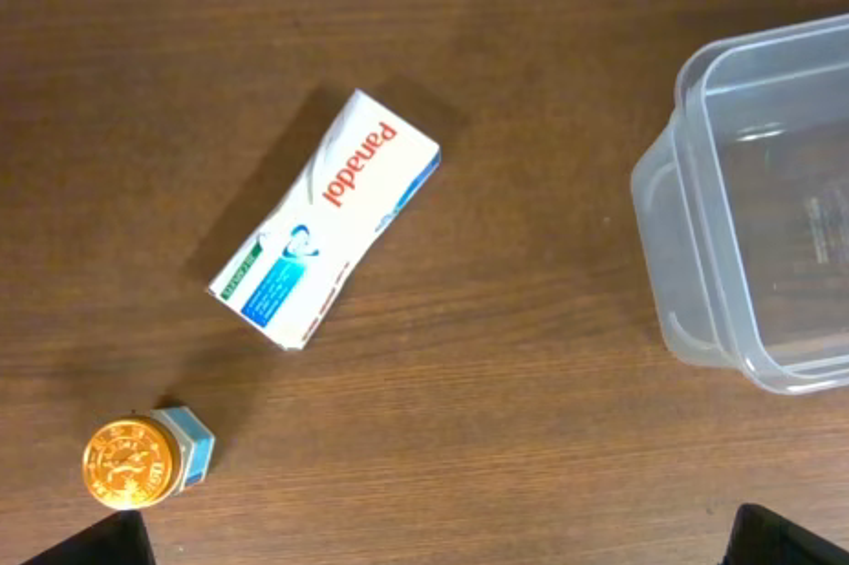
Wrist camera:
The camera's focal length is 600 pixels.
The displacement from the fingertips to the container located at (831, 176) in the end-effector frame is 20.7 centimeters to the right, 0.8 centimeters up and 24.9 centimeters forward.
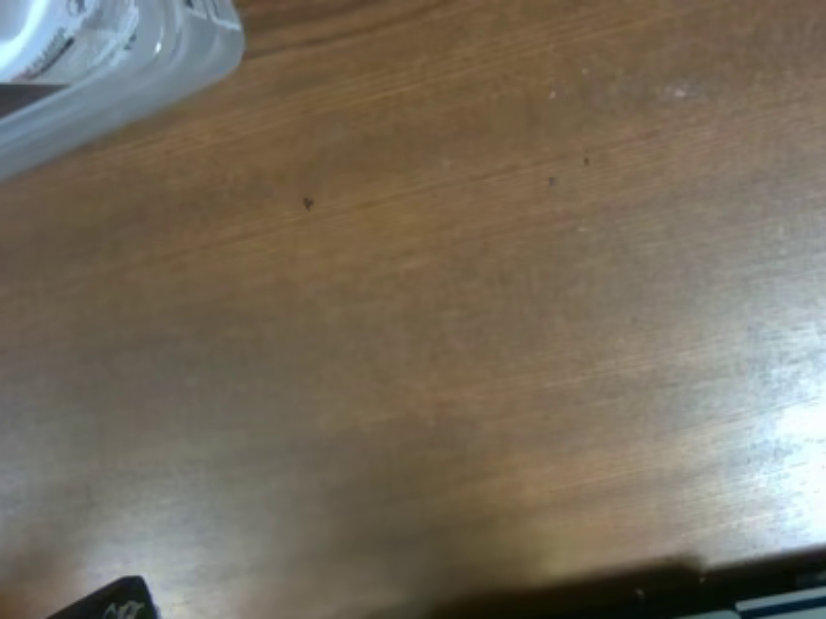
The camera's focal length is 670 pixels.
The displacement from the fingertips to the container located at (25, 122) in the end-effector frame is 21.4 centimeters to the left, 4.7 centimeters up and 25.8 centimeters forward.
